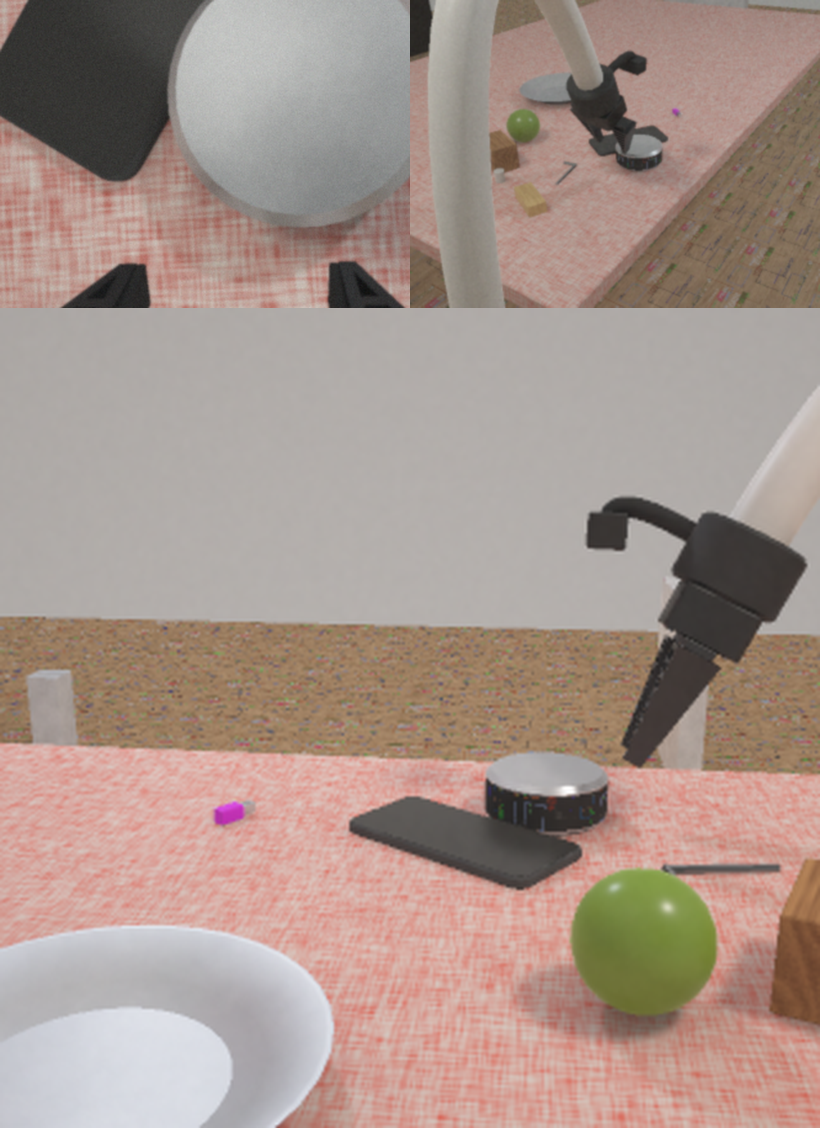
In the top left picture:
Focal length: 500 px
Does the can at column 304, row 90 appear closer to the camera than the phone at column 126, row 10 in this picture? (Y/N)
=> Y
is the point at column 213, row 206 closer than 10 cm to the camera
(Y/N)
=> N
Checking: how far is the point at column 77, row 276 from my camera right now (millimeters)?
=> Roughly 201 mm from the viewpoint.
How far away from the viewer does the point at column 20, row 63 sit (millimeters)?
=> Depth: 205 mm.
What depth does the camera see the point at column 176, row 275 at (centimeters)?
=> I'd say 19.0 cm.
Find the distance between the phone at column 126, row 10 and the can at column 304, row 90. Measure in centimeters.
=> About 8.3 cm, straight-line.
